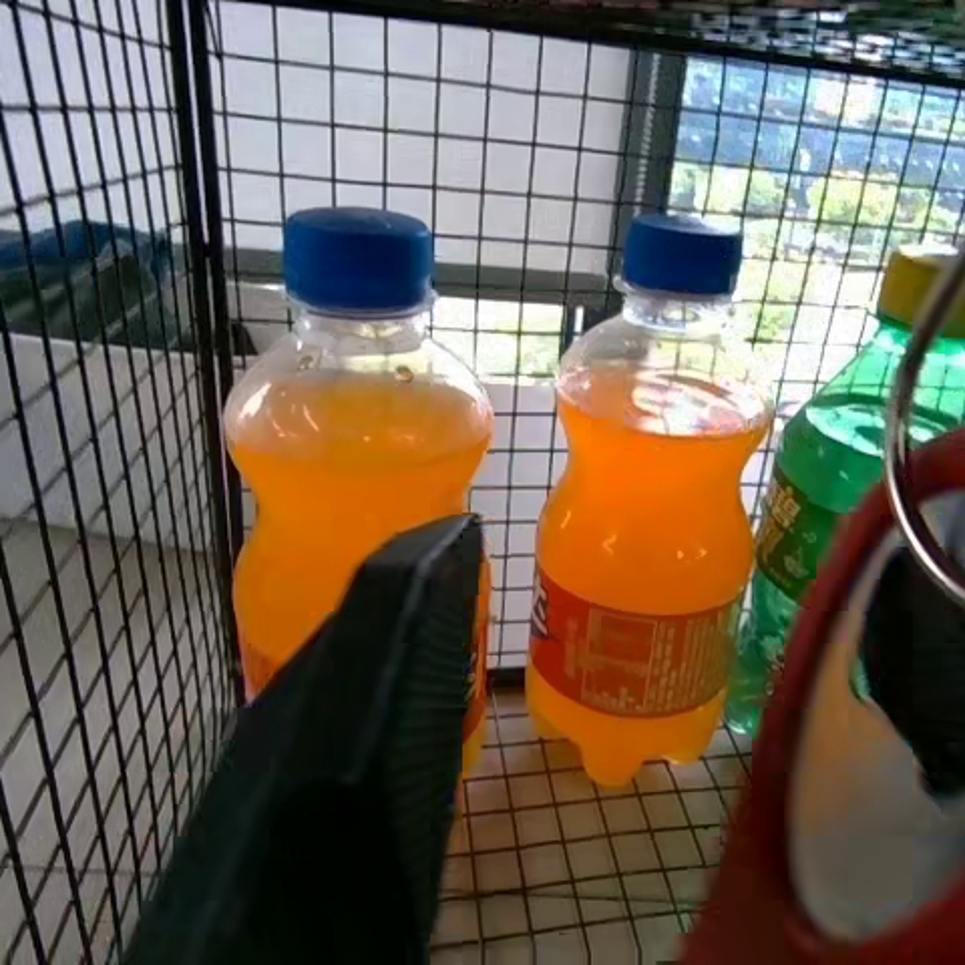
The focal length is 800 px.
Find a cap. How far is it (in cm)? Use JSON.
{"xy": [364, 260], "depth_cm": 15.5}
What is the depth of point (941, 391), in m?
0.211
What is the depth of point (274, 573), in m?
0.175
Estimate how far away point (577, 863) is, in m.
0.218
